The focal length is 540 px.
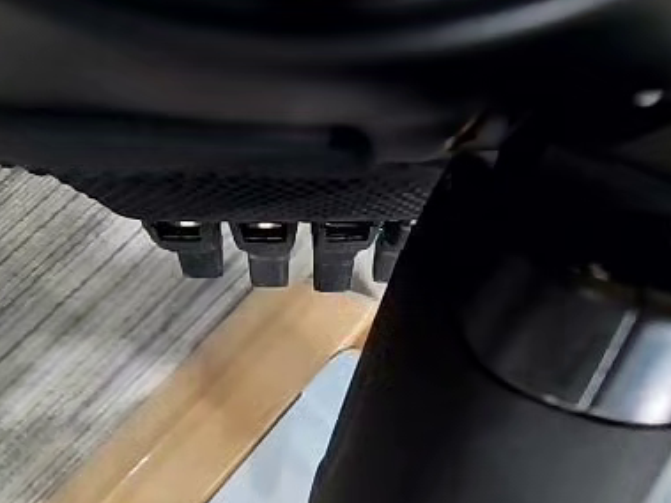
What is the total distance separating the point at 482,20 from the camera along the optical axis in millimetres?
49

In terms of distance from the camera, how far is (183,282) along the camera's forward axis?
557 mm

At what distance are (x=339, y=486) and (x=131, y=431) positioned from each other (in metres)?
0.52

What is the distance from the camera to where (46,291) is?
0.48 meters

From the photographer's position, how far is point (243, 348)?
21.65 inches

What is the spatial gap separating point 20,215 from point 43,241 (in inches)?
1.12

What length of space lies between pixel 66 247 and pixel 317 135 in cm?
49.2

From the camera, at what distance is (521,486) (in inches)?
2.35

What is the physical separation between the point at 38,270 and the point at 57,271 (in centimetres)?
1.6

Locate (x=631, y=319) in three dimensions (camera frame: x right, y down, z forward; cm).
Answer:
(2.9, 0.7, 5.4)

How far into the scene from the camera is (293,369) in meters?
0.50

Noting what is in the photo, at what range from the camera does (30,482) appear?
489 mm

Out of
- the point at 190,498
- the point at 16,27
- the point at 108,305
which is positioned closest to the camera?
the point at 16,27

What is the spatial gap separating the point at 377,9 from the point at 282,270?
18.6cm

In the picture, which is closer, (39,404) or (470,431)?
(470,431)

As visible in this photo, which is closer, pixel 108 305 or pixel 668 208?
pixel 668 208

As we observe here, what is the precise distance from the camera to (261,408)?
0.48m

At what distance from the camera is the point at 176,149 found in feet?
0.20

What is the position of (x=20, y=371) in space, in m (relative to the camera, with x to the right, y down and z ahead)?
(-0.294, 0.111, 0.474)

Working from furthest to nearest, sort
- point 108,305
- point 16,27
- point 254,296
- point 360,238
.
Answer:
point 254,296 → point 108,305 → point 360,238 → point 16,27

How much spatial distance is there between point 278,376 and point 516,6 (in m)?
0.48

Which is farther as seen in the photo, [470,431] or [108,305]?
[108,305]

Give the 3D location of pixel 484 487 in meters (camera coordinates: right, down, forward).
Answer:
(0.018, 0.028, 0.060)
